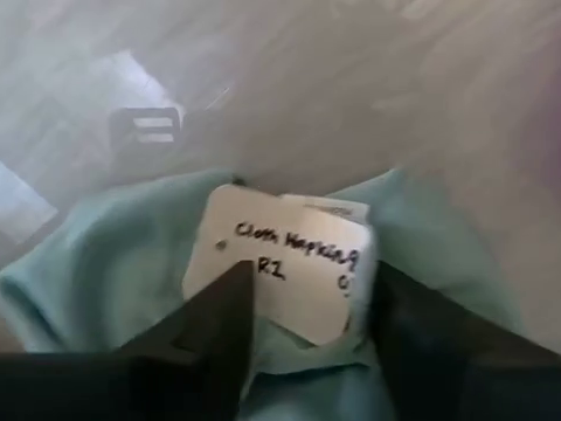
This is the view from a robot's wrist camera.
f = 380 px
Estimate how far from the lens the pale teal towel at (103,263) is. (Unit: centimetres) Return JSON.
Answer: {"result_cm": 11.3}
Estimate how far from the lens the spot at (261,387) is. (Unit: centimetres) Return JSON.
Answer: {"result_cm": 12.0}
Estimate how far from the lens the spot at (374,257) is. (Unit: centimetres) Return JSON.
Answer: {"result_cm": 9.1}
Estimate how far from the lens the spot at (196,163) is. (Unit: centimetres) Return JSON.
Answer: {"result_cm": 11.5}
